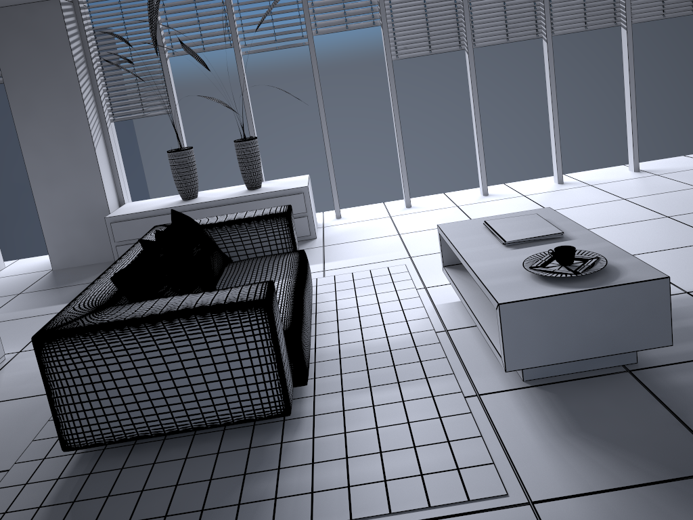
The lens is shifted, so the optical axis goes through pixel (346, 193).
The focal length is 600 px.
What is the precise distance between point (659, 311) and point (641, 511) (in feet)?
2.68

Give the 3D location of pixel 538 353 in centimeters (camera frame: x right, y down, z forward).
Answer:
(73, 60, 226)

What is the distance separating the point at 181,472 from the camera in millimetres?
2140

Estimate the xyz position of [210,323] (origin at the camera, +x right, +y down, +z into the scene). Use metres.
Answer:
(-0.50, 0.48, 2.18)

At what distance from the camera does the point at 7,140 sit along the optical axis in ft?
39.8

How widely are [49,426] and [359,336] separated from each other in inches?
57.0

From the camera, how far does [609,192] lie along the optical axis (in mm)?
4990

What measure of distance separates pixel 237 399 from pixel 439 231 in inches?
60.5

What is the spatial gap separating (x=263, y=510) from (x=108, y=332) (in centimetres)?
83

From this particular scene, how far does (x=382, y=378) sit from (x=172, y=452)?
2.93ft

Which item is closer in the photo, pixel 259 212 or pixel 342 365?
pixel 342 365

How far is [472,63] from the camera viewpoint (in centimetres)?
530

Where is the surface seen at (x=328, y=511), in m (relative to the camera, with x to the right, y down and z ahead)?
(-0.06, 0.98, 1.84)

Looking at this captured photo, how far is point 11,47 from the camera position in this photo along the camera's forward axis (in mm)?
4857

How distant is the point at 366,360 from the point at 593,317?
1.02 meters

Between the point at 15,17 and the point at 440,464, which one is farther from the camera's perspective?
the point at 15,17

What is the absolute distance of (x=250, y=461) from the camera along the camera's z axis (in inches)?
84.4

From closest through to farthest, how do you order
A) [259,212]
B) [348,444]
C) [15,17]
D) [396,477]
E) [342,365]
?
1. [396,477]
2. [348,444]
3. [342,365]
4. [259,212]
5. [15,17]

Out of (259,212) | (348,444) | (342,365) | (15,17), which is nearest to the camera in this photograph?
(348,444)

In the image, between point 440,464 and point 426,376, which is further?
point 426,376

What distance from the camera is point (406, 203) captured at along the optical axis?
5.53 metres

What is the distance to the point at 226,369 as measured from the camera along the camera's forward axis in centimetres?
222

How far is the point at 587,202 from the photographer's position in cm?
479
